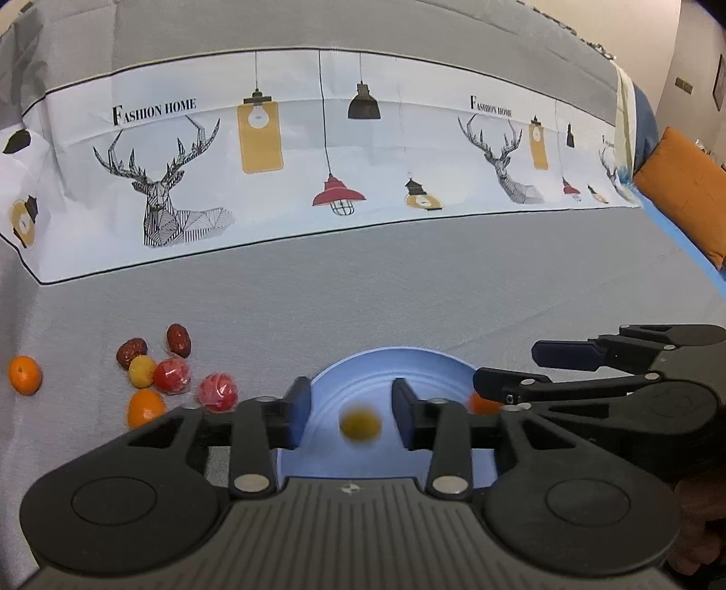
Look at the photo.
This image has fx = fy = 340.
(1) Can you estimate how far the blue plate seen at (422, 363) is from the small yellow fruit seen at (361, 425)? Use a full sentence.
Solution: The small yellow fruit seen at (361, 425) and the blue plate seen at (422, 363) sit about 0.076m from each other.
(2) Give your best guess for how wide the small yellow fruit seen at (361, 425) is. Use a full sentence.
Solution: The width of the small yellow fruit seen at (361, 425) is 0.035m.
